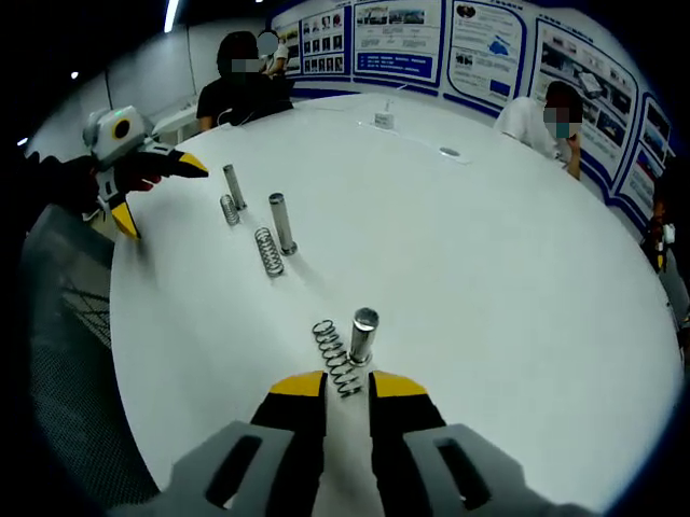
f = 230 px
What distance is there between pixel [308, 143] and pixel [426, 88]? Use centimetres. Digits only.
214.7

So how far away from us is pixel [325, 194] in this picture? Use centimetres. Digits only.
25.9

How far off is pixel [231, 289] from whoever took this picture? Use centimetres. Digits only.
17.2

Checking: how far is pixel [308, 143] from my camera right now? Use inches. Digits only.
14.8

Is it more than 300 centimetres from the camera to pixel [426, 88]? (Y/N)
N.

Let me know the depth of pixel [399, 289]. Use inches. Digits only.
6.9

